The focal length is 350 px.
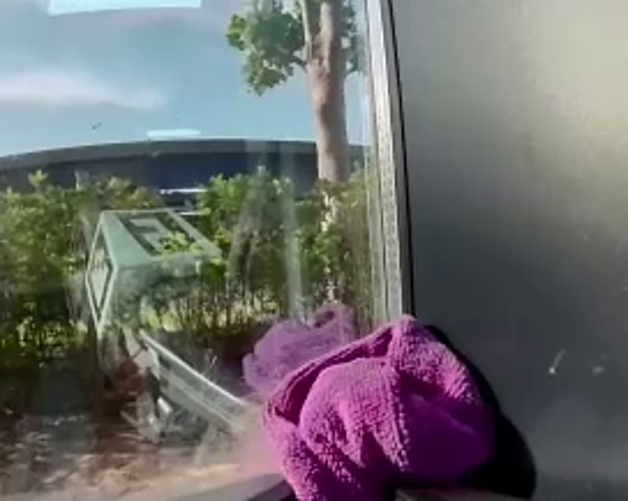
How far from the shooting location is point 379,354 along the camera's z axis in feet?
0.339

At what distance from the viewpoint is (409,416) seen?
0.280 feet

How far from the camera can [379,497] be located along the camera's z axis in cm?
8.0

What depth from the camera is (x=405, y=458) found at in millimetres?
80

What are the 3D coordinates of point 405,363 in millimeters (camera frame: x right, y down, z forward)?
(27, 34, 97)

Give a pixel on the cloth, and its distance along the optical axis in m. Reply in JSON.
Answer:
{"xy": [363, 428], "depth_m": 0.086}

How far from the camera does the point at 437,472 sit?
8.0 cm

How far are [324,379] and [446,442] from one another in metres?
0.040

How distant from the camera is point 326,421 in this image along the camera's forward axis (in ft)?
0.294

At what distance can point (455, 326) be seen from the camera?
0.313ft

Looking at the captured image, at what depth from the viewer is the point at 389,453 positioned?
0.268ft

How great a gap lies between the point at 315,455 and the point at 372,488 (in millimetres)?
19

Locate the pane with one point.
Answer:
(38,75)

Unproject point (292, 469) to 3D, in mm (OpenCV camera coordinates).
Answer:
(-7, 59, 84)
